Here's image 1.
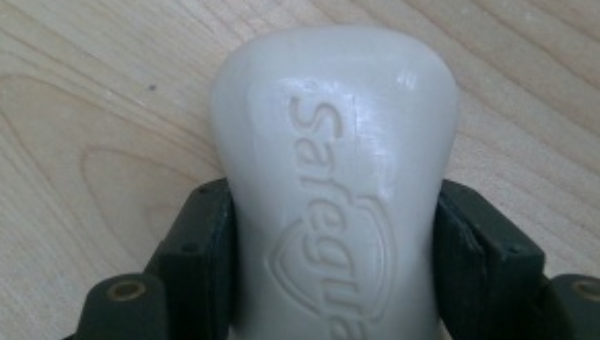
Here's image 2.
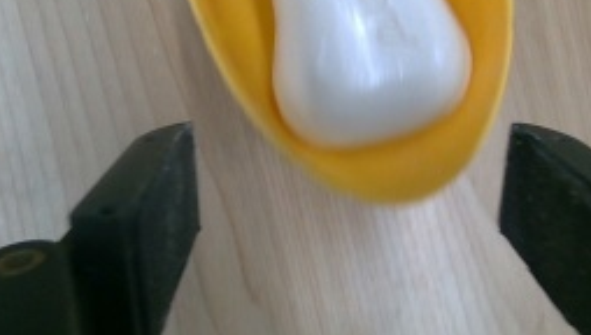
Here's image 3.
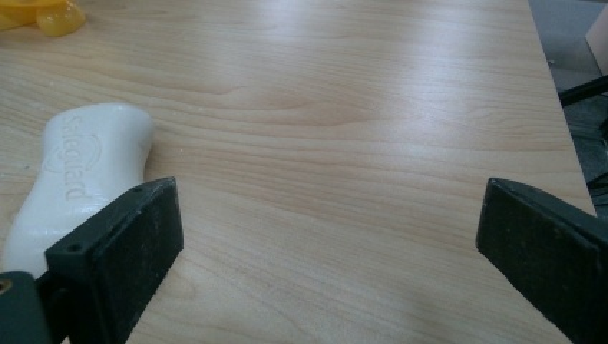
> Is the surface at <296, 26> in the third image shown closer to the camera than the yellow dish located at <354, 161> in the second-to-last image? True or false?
false
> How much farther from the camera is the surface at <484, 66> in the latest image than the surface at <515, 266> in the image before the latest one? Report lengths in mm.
43
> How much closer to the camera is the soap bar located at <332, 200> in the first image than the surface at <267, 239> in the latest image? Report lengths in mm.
65
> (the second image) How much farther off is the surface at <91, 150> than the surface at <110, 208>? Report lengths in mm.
103
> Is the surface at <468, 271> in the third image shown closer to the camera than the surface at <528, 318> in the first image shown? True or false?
false
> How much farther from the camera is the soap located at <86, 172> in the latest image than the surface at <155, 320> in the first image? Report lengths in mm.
60
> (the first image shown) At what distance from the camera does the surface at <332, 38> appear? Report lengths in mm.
75
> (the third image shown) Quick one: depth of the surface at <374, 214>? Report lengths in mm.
140
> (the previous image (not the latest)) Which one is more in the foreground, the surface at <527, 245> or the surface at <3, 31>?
surface at <527, 245>
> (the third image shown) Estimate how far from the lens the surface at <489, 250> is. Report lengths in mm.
87
